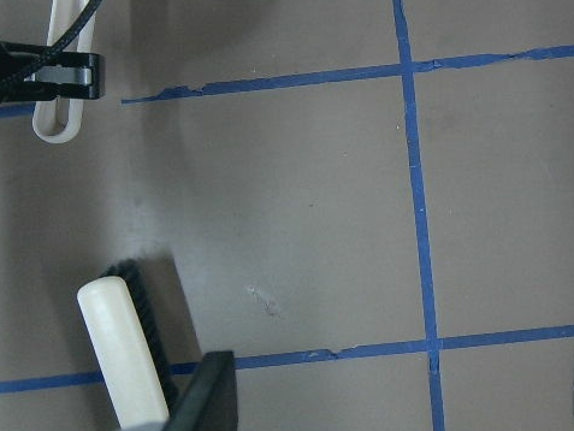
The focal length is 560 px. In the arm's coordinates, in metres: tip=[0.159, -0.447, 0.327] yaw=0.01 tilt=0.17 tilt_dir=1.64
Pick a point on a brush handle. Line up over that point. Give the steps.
Brush handle: pixel (105, 300)
Where the gripper would land: (379, 247)
Gap right in the picture ~ -0.216 m
Gap up in the picture ~ -0.033 m
Picture right, in the arm's axes = (cos(yaw), sin(yaw)) = (cos(0.01), sin(0.01)) = (1.000, 0.010)
Picture up, in the arm's axes = (-sin(yaw), cos(yaw)) = (-0.010, 1.000)
Move = gap right * picture right + gap up * picture up = -0.216 * (1.000, 0.010) + (-0.033) * (-0.010, 1.000) = (-0.216, -0.035) m
New position = tip + move = (0.159, -0.447) + (-0.216, -0.035) = (-0.057, -0.482) m
Length of the move = sqrt((-0.216)**2 + (-0.035)**2) = 0.219 m
Lined up before the move (within 0.02 m)? 0.219 >= 0.02, so no
